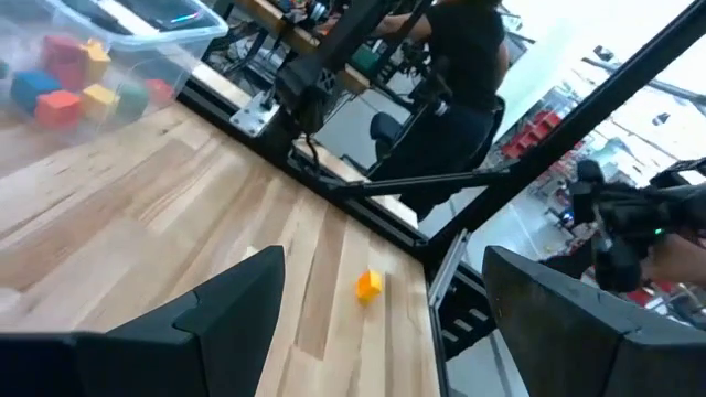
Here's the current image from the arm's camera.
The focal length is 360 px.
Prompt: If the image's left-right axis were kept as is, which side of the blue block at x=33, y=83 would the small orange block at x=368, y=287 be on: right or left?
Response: Right

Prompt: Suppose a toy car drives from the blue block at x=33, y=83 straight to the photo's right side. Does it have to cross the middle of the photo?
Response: Yes

